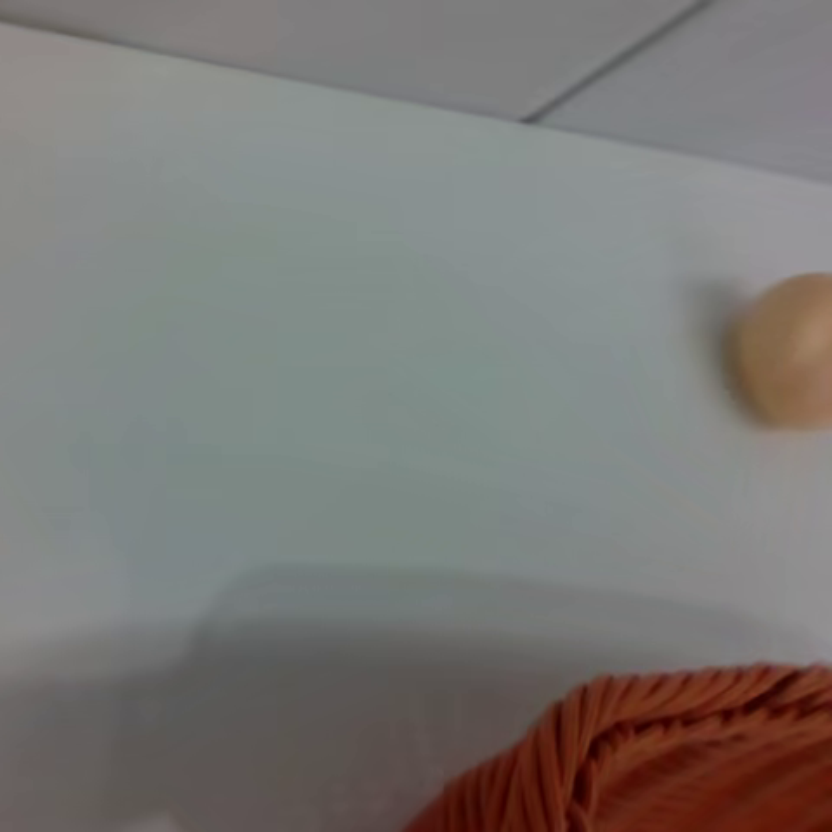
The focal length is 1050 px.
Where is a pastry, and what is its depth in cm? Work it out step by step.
Pixel: (787, 351)
Edges: (782, 283), (782, 425)
Size in the image = 425 - 283 = 142 px
Actual size ~ 5.6 cm
Distance from the camera = focal length * actual size / size in the image = 1050 * 5.6 / 142 = 41.4 cm
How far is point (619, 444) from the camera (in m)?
0.368
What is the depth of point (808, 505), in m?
0.417
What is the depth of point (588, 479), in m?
0.353
